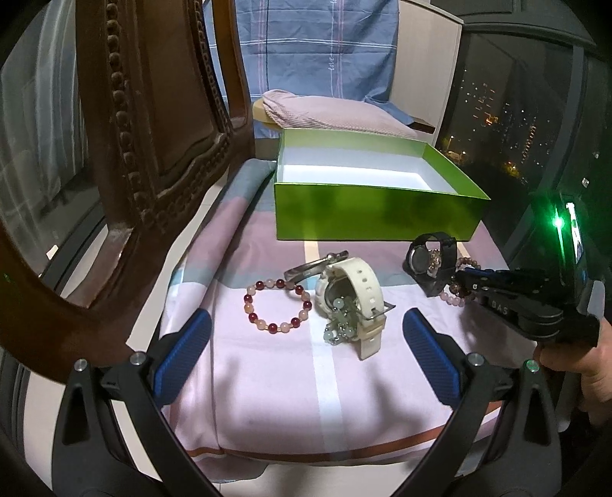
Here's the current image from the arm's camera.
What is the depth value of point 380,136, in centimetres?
37.6
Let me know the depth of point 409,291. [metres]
0.219
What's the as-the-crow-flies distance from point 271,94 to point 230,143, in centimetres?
34.7
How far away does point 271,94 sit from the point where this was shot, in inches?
20.1
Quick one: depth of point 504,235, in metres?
0.676
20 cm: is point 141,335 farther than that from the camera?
No.
